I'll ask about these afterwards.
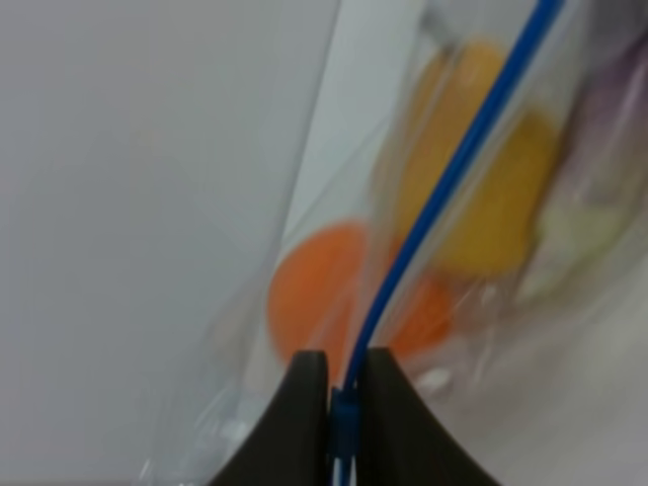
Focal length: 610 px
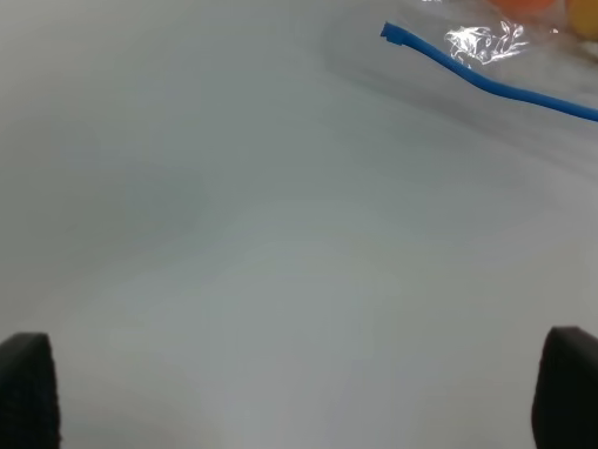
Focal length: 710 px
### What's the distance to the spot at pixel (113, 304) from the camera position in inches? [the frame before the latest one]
The camera is 14.9in from the spot at pixel (113, 304).

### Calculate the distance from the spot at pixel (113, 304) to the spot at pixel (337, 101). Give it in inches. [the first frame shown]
Around 7.6in, point to point.

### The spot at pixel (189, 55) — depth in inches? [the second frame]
Around 20.5in.

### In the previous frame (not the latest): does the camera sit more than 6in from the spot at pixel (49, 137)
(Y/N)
Y

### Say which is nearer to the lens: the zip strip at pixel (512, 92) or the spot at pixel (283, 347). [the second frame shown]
I'd say the spot at pixel (283, 347).

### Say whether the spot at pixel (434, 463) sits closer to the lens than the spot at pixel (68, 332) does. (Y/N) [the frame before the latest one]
Y

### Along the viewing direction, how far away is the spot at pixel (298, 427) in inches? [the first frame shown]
3.6in from the camera.

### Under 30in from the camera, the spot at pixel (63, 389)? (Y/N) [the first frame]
Y

